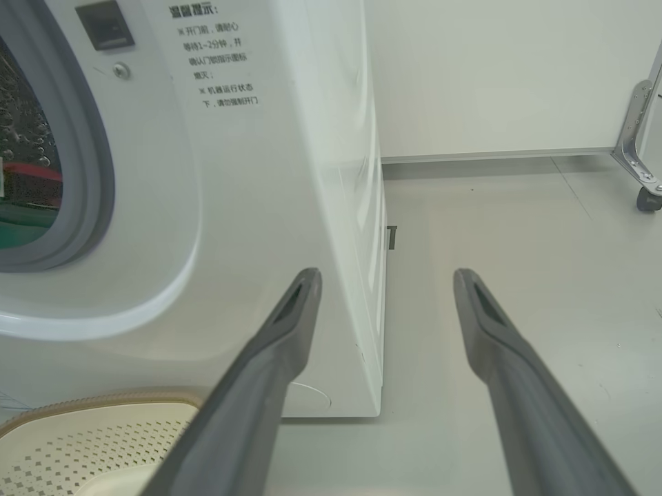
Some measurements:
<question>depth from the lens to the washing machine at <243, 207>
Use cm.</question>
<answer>23.1 centimetres</answer>
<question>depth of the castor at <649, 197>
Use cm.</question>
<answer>63.6 centimetres</answer>
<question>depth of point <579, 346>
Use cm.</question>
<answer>46.9 centimetres</answer>
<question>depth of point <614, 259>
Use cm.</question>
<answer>58.2 centimetres</answer>
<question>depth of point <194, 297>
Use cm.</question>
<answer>29.7 centimetres</answer>
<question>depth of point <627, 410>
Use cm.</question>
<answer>38.4 centimetres</answer>
